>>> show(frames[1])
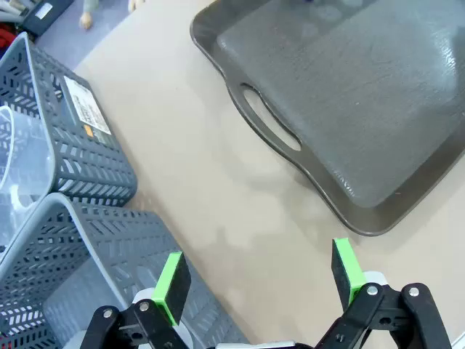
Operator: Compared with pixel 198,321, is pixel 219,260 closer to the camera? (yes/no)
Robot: no
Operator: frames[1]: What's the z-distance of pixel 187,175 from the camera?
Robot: about 10.5 in
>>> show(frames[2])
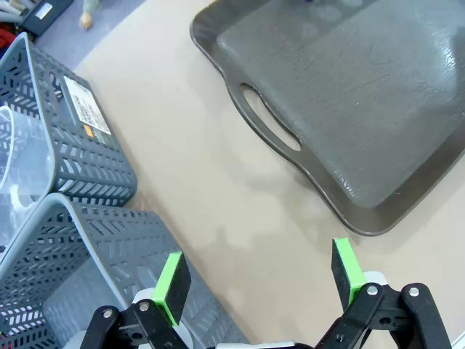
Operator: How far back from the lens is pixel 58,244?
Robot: about 8.0 in
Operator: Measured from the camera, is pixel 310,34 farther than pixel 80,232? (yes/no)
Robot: yes
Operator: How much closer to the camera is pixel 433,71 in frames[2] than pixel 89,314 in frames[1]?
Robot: 2.7 in
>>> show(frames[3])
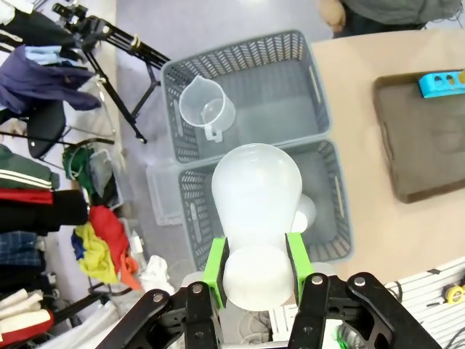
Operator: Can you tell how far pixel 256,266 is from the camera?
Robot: about 4.8 in
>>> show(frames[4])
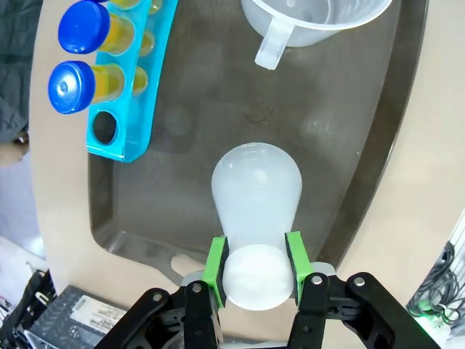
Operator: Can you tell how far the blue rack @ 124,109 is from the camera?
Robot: about 7.6 in
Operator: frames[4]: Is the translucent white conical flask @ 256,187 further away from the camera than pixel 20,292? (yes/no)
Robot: no
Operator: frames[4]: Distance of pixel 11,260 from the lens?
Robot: about 67.8 in
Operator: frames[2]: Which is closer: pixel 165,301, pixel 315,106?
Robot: pixel 165,301
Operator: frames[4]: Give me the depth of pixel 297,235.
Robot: about 5.5 in
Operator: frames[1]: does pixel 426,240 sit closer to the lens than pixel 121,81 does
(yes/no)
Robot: yes
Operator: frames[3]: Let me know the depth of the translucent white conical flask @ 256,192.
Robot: about 7.2 in
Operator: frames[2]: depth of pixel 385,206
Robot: about 8.3 in
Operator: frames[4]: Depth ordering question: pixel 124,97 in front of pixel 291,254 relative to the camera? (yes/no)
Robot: no
